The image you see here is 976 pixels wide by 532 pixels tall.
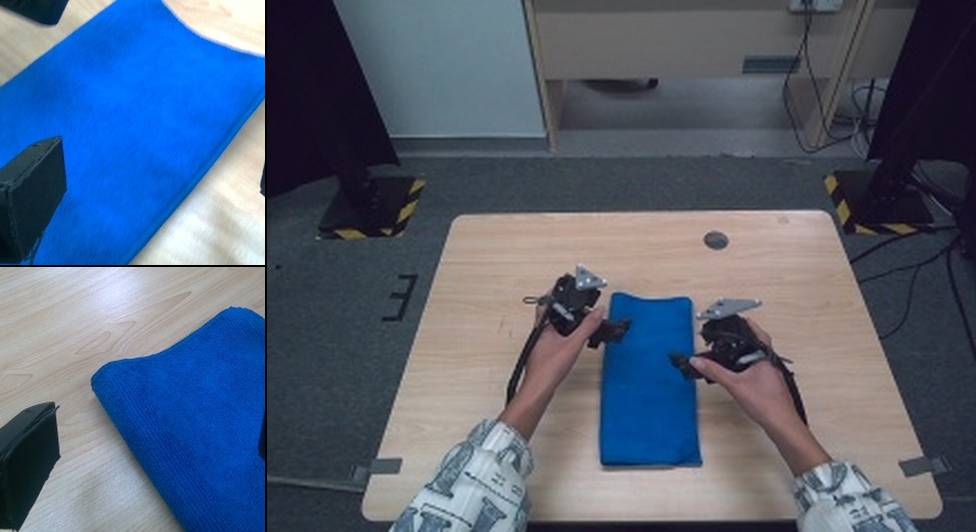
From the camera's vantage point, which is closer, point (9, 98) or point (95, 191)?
point (95, 191)

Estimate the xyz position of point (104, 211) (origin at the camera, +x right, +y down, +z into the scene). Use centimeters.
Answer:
(-1.6, 4.5, 13.8)

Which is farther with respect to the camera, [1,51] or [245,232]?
[1,51]

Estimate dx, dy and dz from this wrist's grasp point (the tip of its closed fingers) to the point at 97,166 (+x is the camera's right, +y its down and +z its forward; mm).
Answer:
(-35, 15, 39)

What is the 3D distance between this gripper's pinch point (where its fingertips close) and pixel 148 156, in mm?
38

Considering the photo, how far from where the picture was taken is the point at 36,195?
0.246ft

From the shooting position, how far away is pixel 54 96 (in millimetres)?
177

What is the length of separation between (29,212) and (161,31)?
172 millimetres

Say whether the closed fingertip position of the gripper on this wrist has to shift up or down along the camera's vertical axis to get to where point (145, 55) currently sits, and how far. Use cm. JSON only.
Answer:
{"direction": "up", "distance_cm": 6.7}

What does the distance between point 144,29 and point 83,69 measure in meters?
0.059

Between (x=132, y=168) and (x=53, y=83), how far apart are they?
0.089 m

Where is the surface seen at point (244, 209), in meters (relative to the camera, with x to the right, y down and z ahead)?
(0.064, 0.044, 0.134)

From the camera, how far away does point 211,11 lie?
8.55 inches

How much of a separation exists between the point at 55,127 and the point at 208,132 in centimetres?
10.3

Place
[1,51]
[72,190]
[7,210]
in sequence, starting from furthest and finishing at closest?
[1,51]
[72,190]
[7,210]

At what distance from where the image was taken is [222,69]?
17.3cm

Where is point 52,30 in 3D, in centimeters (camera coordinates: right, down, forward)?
(-7.5, -9.5, 22.7)

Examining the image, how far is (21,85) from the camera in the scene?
18.1 cm

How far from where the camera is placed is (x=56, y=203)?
0.294 ft

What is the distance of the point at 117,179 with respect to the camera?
145mm

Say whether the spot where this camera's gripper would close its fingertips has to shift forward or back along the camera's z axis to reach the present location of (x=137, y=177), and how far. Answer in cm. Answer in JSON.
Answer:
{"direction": "forward", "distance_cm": 3.2}

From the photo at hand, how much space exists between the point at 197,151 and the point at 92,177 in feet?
0.219

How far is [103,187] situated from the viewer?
14.4 centimetres

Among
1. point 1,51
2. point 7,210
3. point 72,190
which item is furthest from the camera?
point 1,51

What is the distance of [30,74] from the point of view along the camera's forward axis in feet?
0.599

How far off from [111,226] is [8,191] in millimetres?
83

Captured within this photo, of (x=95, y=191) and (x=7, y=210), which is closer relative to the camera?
(x=7, y=210)
